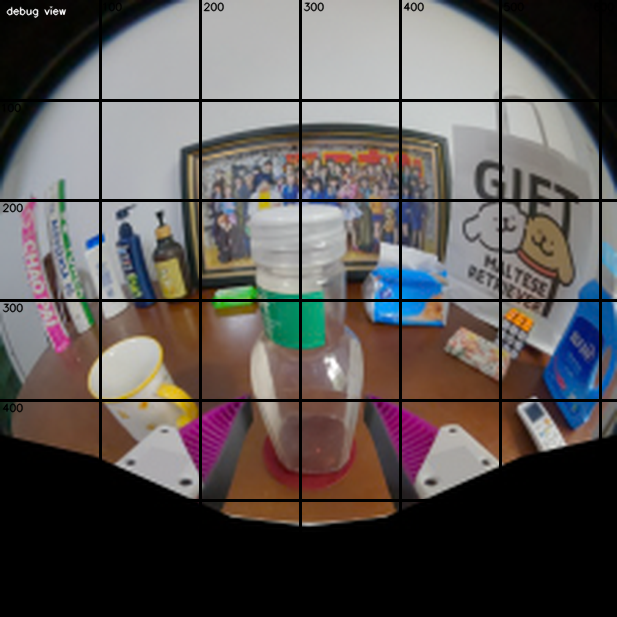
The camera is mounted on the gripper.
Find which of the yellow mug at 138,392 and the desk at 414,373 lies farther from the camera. the desk
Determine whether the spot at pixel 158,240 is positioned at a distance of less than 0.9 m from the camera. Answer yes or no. yes
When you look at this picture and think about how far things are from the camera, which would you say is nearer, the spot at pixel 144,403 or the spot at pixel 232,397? the spot at pixel 144,403
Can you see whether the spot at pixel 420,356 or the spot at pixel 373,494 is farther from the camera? the spot at pixel 420,356
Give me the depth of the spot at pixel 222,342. 0.353 m
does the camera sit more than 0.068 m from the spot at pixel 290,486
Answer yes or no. yes
